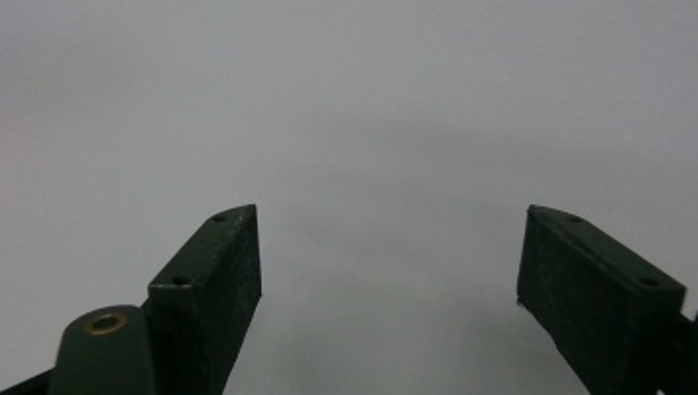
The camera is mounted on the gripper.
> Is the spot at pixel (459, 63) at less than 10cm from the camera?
No.
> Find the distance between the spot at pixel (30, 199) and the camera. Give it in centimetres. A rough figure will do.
15cm.
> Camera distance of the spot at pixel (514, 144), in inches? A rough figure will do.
6in.
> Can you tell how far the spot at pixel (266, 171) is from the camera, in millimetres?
146mm.
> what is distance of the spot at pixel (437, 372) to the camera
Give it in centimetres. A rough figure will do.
11cm.
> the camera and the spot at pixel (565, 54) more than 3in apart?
Yes.
